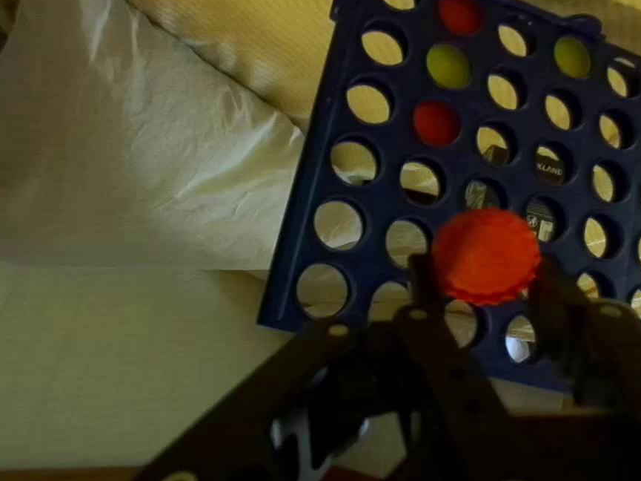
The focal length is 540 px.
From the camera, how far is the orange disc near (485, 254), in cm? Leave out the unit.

15.9

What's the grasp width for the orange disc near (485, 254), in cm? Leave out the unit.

3.2

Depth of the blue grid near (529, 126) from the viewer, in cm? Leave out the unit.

26.5

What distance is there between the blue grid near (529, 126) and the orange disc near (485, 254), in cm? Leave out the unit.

12.6

